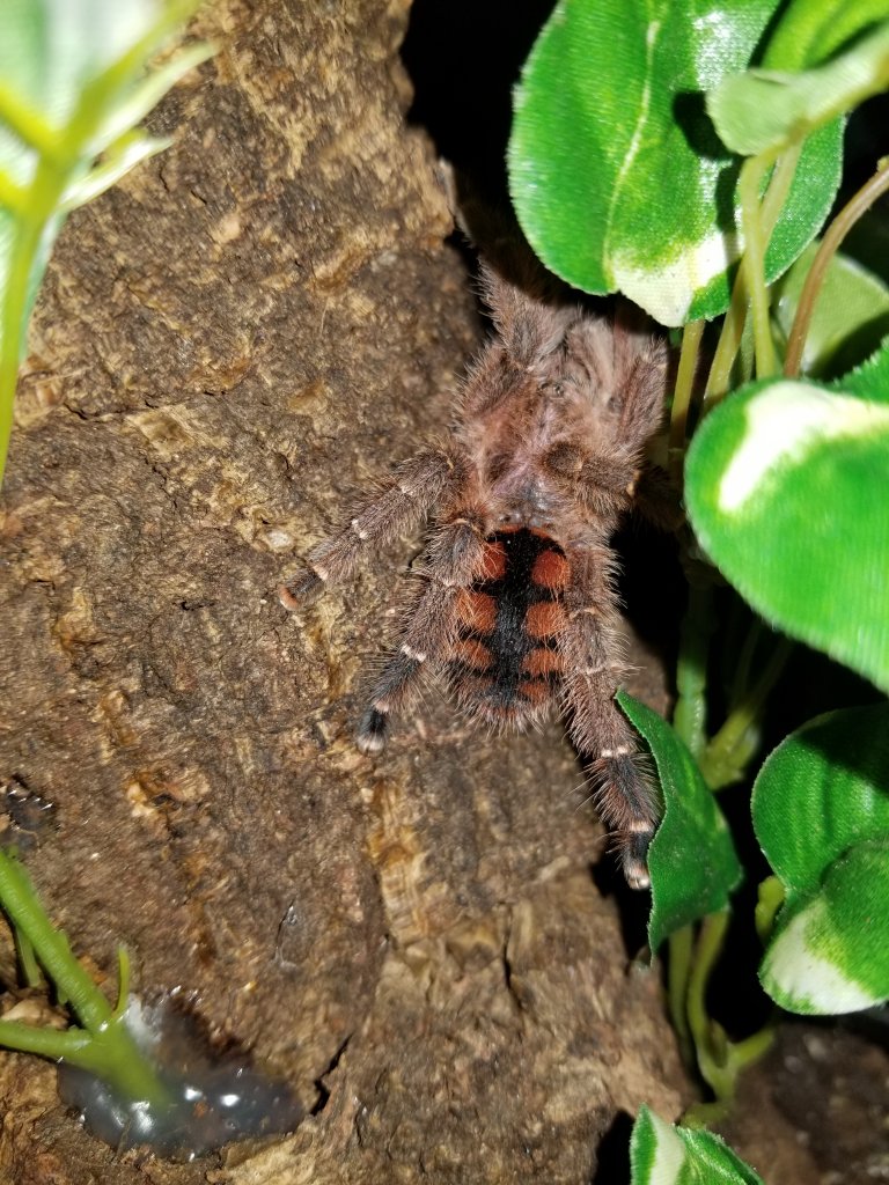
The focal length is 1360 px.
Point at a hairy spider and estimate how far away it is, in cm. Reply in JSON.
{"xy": [523, 542], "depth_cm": 13.1}
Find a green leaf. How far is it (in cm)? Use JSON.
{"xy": [682, 834], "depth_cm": 11.5}
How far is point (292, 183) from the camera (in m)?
0.107
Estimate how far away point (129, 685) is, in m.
0.106
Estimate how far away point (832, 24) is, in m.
0.092
